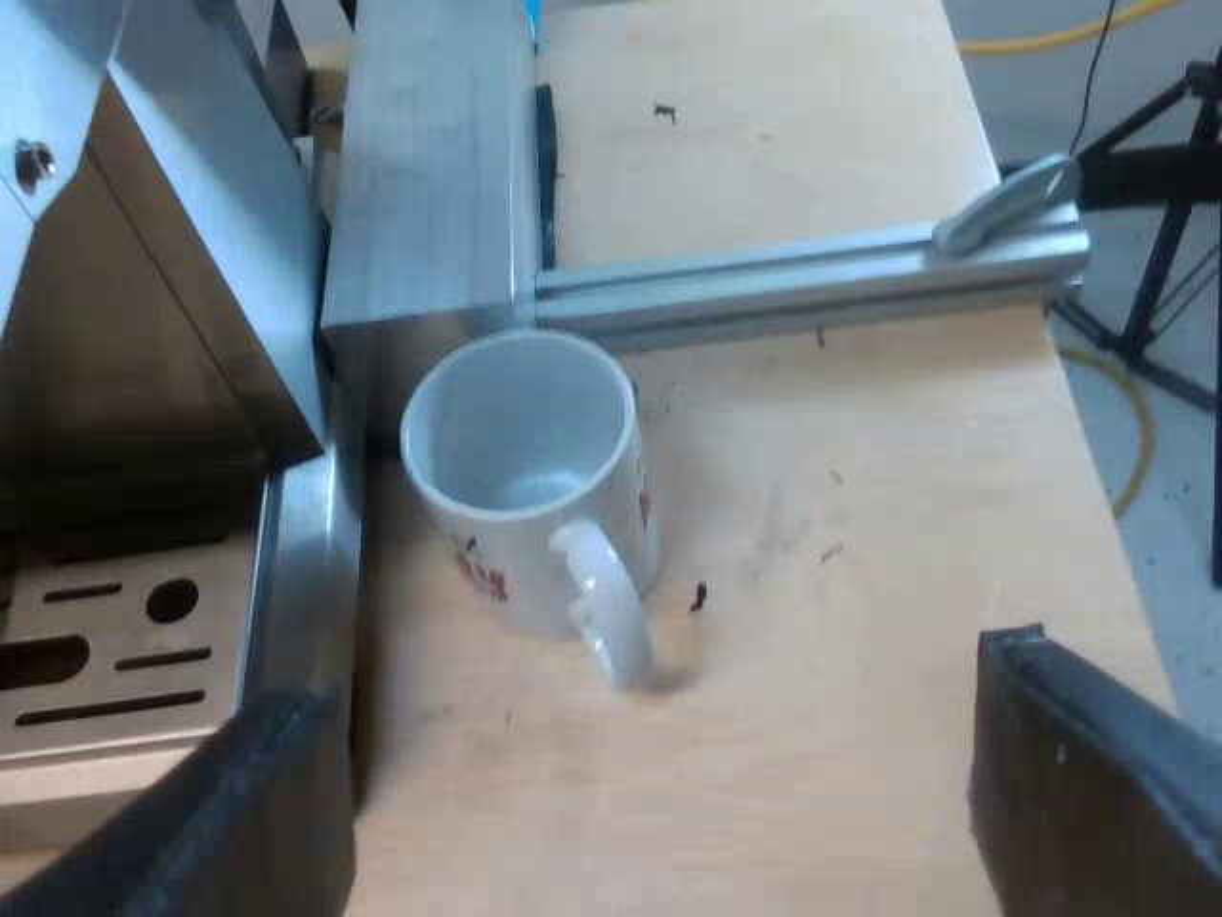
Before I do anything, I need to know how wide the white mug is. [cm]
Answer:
7.5
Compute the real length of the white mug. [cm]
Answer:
11.6
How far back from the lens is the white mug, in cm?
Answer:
46.0
